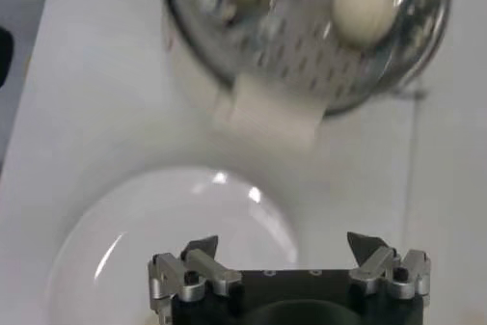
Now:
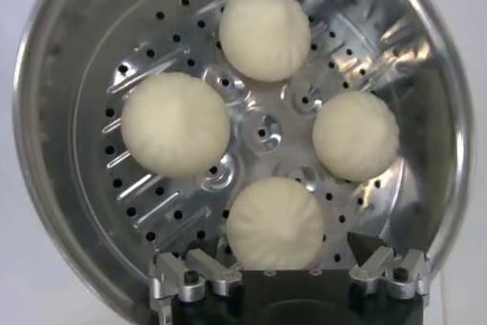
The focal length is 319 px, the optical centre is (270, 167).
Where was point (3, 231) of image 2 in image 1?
[63, 51]
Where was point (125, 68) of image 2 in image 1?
out of view
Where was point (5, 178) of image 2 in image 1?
[70, 9]
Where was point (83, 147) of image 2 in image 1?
out of view
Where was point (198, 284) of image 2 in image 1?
on the gripper
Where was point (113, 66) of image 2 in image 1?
out of view
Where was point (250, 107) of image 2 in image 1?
out of view
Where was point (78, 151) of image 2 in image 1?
out of view
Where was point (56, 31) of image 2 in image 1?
out of view
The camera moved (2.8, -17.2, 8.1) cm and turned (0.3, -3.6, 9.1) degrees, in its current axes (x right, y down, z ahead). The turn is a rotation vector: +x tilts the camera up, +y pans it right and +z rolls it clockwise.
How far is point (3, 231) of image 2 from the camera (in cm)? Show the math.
Same point in image 1: (63, 51)
Lens distortion: small
With the camera's turn undone = (63, 51) rotated by (-0.3, 3.6, -9.1) degrees = (76, 89)
Parallax in y = 89 − 231 = -142 px
Pixels from centre = 89 − 167 = -78 px
Depth = (focal length × move down − pixels from centre × move ahead) ÷ parallax = (319 × (-17.2) − (-78) × 8.1) ÷ (-142) = (-5486.8 − (-631.8)) ÷ (-142) = -4855 ÷ (-142) = 34.2 cm
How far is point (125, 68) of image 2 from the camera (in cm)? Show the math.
Same point in image 1: out of view, so can't triangulate
Depth by eye ≈ 24.5 cm
